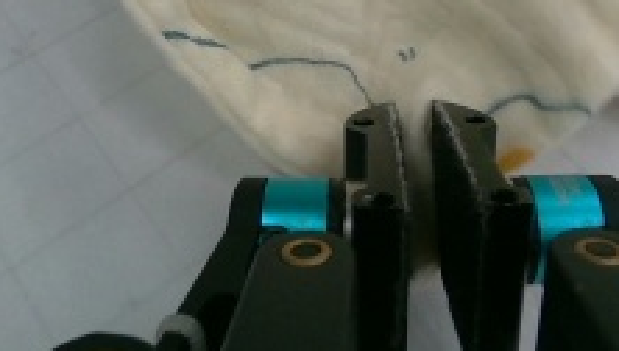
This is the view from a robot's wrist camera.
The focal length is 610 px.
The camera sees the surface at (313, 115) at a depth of 4.2 inches.
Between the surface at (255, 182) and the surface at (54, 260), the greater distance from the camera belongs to the surface at (54, 260).
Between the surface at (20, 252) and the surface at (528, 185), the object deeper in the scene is the surface at (20, 252).
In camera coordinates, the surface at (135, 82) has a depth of 5.0 inches.
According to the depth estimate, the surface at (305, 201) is 3.3 inches from the camera.
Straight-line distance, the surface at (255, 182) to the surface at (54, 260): 1.9 inches.
